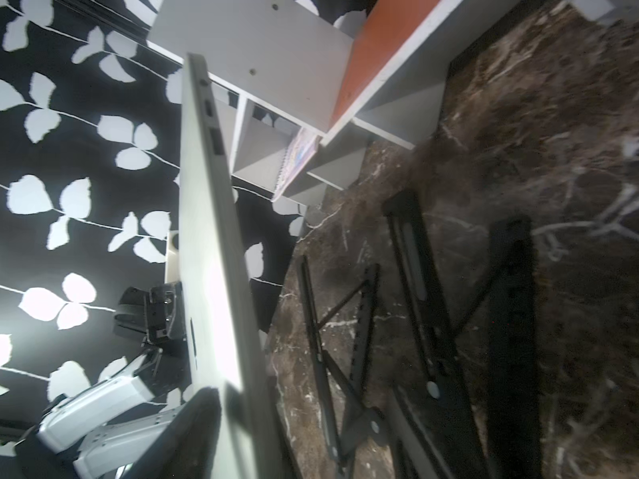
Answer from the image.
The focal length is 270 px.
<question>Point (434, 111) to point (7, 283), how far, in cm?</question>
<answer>99.9 centimeters</answer>
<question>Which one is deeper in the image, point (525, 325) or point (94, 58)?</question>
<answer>point (94, 58)</answer>
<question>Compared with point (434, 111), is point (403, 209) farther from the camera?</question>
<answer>no</answer>
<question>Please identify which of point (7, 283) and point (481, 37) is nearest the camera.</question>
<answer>point (481, 37)</answer>
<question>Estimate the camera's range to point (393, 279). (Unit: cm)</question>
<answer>34.2 centimeters</answer>
